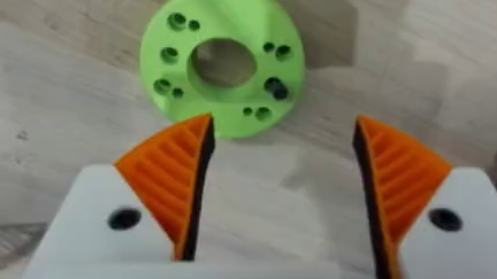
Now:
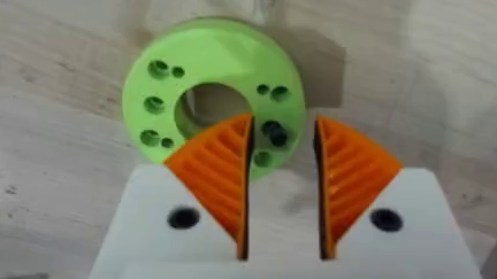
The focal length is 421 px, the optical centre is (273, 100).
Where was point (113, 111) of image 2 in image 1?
[127, 63]
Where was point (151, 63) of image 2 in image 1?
[170, 16]
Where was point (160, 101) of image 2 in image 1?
[175, 52]
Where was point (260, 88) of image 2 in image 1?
[266, 46]
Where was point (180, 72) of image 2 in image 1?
[195, 26]
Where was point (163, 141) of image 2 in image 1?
[174, 91]
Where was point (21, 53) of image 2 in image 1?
[48, 1]
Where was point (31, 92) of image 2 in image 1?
[53, 39]
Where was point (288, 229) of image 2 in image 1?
[279, 188]
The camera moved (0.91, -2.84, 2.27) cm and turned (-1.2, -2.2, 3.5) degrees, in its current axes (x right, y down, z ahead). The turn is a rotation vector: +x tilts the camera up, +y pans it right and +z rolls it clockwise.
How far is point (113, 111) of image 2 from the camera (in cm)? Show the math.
Same point in image 1: (127, 63)
Lens distortion: small
With the camera's turn undone = (127, 63) rotated by (1.2, 2.2, -3.5) degrees = (142, 63)
Shift in y = 63 - 111 = -48 px
Pixels from centre = 63 - 100 = -37 px
Depth = (focal length × move down - pixels from centre × move ahead) / shift = (421 × (-2.84) - (-37) × 2.27) / (-48) = (-1195.64 - (-83.99)) / (-48) = -1111.65 / (-48) = 23.2 cm
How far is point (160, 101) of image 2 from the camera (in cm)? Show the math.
Same point in image 1: (175, 52)
Lens distortion: small
With the camera's turn undone = (175, 52) rotated by (1.2, 2.2, -3.5) degrees = (189, 49)
Shift in y = 49 - 101 = -52 px
Pixels from centre = 49 - 100 = -51 px
Depth = (focal length × move down - pixels from centre × move ahead) / shift = (421 × (-2.84) - (-51) × 2.27) / (-52) = (-1195.64 - (-115.77)) / (-52) = -1079.87 / (-52) = 20.8 cm
